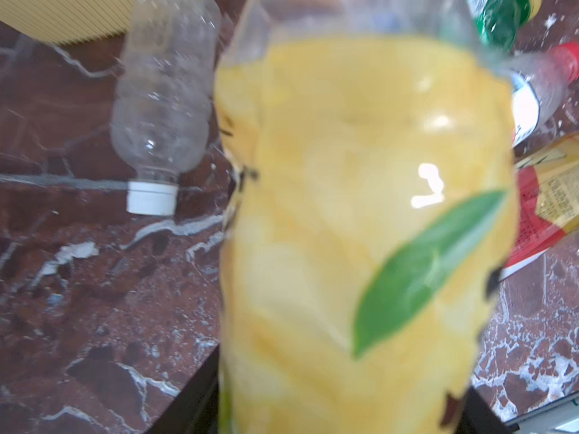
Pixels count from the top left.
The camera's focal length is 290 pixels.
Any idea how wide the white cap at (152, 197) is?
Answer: 0.9 inches.
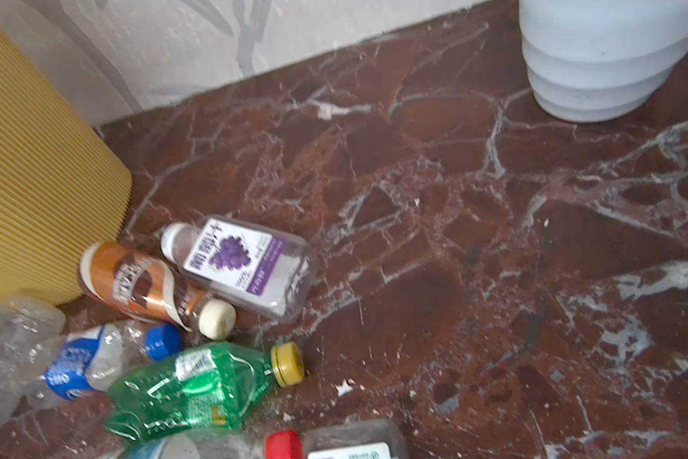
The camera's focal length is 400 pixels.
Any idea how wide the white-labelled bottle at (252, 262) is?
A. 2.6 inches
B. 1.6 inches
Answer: A. 2.6 inches
